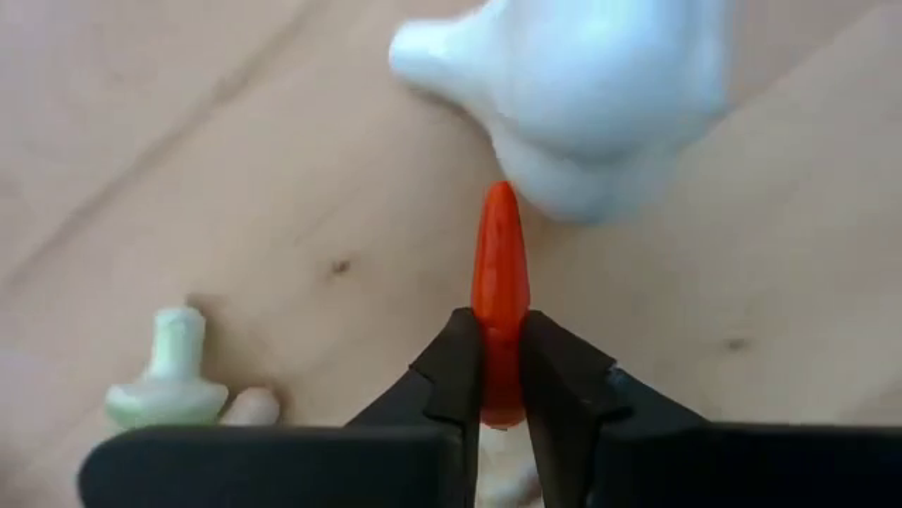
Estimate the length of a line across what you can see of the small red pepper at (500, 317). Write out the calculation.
True size: about 5.5 cm
Opposite edges: (500, 182), (500, 428)
Size in the image = 428 - 182 = 246 px
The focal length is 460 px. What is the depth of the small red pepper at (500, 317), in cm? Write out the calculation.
Depth = focal length * true size / size in the image = 460 * 5.5 / 246 = 10.3 cm
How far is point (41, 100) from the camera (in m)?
0.131
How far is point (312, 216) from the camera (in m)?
0.133
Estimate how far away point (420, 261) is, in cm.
13.3
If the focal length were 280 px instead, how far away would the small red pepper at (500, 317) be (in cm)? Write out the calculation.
Depth = focal length * true size / size in the image = 280 * 5.5 / 246 = 6.3 cm
